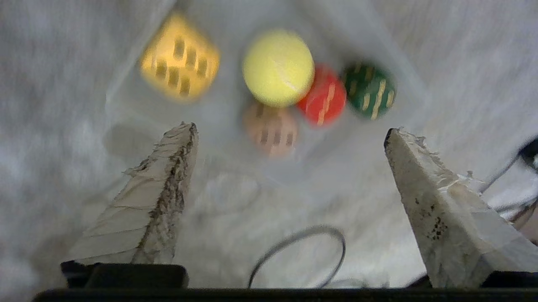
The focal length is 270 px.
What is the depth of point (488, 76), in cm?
43.2
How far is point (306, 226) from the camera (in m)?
0.48
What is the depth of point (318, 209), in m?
0.47
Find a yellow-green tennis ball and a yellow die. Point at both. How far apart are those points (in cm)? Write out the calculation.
Yellow-green tennis ball: at (279, 61), depth: about 25.4 cm
Yellow die: at (180, 59), depth: about 23.2 cm
Difference in the image plane: about 8.6 cm
Depth difference = 25.4 - 23.2 = 2.2 cm
Distance = sqrt(difference in the image plane^2 + depth difference^2) = sqrt(8.6^2 + 2.2^2) = 8.9 cm
